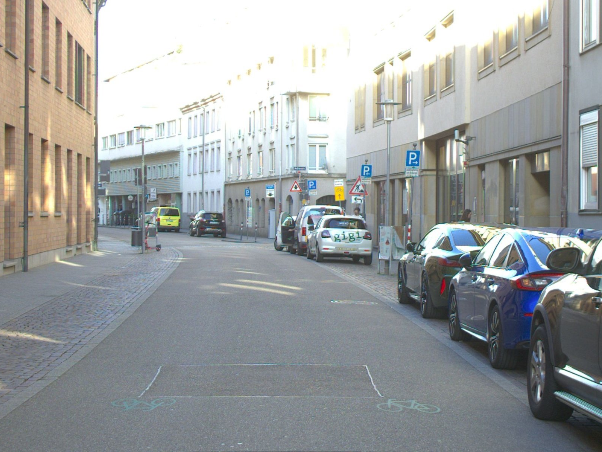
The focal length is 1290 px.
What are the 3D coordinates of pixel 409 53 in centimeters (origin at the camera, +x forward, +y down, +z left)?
(4672, -620, -392)

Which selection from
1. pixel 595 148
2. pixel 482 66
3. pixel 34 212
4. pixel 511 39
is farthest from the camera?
pixel 482 66

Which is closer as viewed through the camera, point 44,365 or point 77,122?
point 44,365

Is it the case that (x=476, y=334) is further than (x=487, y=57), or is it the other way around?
(x=487, y=57)

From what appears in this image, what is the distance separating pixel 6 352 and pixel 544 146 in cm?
1443

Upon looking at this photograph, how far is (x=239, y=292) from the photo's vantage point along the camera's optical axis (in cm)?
2284

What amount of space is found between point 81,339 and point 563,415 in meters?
7.64

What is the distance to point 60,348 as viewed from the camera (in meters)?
14.5

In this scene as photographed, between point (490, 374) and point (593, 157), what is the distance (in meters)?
10.3

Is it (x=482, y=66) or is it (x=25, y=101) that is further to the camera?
(x=482, y=66)

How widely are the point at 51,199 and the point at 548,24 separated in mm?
14865

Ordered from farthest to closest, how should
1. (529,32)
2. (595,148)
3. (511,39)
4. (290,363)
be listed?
(511,39) > (529,32) > (595,148) > (290,363)

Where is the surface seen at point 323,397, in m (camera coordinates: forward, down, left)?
(10.55, 1.39, -0.18)

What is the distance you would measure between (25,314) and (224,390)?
879cm

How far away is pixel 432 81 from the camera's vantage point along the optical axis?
42203mm

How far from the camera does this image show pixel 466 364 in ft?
42.8

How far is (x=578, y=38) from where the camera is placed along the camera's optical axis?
22634mm

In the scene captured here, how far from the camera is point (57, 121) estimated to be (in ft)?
119

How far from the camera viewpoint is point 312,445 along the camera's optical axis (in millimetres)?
8309

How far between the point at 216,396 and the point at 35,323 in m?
7.54

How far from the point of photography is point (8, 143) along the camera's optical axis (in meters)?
28.2

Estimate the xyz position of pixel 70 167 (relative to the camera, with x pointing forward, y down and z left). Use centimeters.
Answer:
(3979, -178, 714)

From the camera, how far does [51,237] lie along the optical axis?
35.1 m
